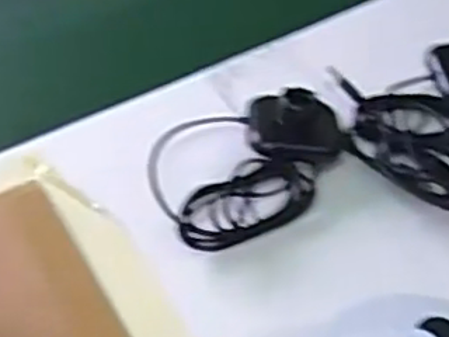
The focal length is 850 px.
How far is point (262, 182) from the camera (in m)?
0.501
